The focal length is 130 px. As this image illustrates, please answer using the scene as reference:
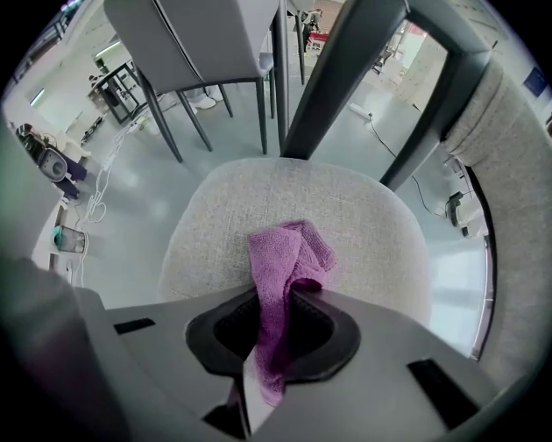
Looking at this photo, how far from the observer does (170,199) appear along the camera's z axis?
61.7 cm

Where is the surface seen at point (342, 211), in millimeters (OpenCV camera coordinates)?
(68, -9, 128)

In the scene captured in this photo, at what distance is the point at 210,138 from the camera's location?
0.733m

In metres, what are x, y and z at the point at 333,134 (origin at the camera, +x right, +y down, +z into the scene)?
(0.382, -0.573, 0.743)

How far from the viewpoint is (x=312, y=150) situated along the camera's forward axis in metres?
0.146

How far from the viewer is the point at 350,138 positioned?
2.431 feet

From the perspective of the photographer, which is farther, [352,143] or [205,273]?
[352,143]

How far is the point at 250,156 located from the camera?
0.683 m

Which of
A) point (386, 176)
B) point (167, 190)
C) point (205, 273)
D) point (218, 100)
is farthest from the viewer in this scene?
point (218, 100)

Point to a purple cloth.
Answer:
(286, 258)

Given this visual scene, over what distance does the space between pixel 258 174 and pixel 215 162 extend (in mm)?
685

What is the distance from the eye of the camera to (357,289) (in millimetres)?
98

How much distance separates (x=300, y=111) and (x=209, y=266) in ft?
0.572

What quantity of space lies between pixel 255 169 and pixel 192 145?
35.62 inches

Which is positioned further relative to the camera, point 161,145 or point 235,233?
point 161,145

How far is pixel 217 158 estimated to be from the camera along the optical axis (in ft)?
2.242

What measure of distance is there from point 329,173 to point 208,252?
15.8cm

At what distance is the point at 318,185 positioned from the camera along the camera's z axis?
13.7cm
